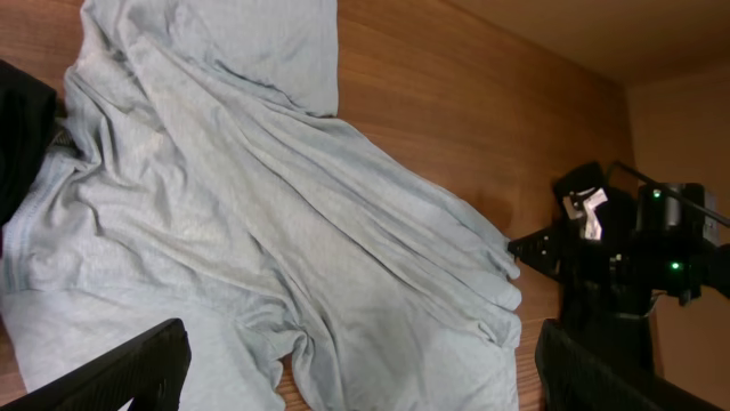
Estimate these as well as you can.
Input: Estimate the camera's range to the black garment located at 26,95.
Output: Approximately 22.8 cm.
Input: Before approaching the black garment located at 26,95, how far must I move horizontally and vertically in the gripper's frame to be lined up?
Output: Left by 21.0 cm / up by 3.4 cm.
